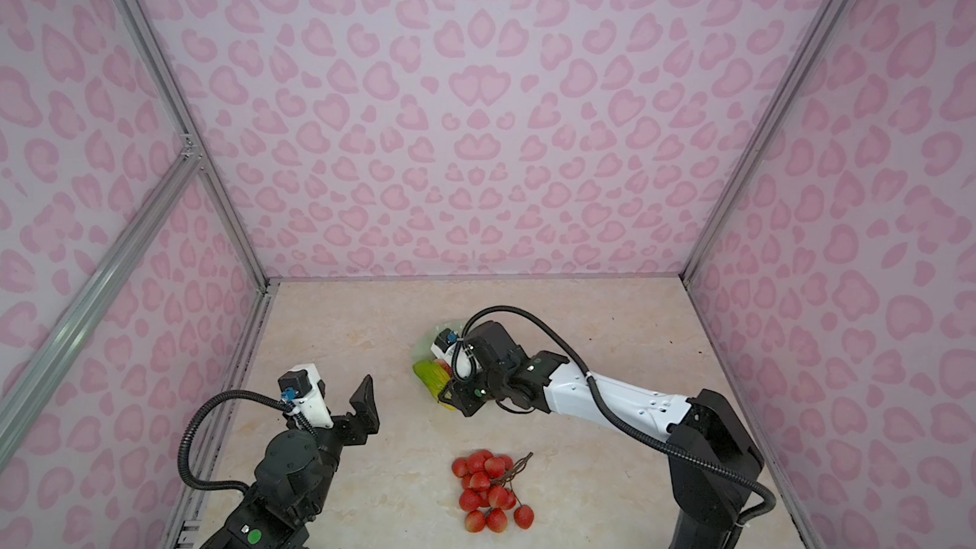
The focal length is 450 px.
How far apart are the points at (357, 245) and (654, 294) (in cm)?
81.0
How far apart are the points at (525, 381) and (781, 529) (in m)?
0.617
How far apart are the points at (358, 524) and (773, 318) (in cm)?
95.9
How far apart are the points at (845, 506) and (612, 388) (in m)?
0.604
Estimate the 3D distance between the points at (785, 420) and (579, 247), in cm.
59.9
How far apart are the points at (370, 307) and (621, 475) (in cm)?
71.5
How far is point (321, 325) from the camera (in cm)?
114.1
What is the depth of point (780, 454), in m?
0.952
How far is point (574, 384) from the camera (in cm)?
59.4
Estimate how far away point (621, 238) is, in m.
1.177
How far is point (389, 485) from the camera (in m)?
0.876
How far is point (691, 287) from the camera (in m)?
1.269
